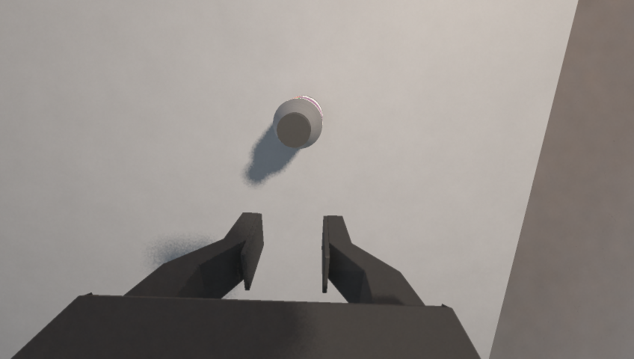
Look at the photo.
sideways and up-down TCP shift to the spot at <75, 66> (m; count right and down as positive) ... [-0.299, -0.077]
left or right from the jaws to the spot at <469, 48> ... right
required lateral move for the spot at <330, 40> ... right
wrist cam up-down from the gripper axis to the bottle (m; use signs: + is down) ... -0.030
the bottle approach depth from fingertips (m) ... 0.114
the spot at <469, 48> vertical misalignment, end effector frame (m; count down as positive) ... -0.097
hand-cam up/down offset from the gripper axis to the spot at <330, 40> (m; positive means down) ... -0.106
